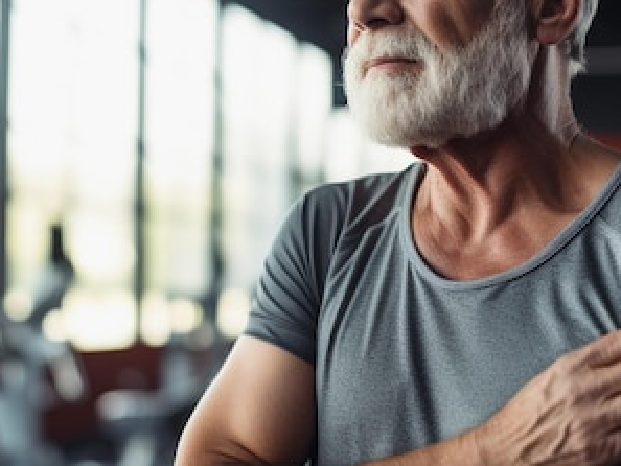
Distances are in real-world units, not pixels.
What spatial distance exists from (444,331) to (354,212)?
0.57 ft

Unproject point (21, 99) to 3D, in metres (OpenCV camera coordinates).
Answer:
(-1.65, -0.76, 8.42)

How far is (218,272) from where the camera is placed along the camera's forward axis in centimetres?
673

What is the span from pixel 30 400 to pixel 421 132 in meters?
4.42

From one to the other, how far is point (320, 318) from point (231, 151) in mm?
10973

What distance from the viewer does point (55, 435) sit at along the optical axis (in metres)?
9.01

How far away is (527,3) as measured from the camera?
120 centimetres

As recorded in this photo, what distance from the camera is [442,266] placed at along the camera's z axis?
3.88 ft

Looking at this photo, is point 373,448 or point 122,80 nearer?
point 373,448

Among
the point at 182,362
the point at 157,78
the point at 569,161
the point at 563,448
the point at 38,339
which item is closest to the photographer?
the point at 563,448

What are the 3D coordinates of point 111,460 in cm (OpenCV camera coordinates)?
(-119, 137, 887)

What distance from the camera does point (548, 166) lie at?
4.00 feet

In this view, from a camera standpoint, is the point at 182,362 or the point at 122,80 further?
the point at 122,80

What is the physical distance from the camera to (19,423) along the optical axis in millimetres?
5386

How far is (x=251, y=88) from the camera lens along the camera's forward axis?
12.7 m

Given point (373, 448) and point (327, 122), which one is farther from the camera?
point (327, 122)

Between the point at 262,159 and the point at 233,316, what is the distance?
65.8 inches

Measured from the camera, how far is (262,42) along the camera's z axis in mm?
12993

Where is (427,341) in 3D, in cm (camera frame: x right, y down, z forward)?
(9, 8, 113)

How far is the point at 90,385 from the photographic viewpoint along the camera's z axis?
936 centimetres

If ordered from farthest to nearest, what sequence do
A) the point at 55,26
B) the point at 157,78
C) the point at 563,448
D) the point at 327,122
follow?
the point at 327,122, the point at 157,78, the point at 55,26, the point at 563,448

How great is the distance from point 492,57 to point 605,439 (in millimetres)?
326

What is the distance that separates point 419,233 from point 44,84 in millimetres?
7708
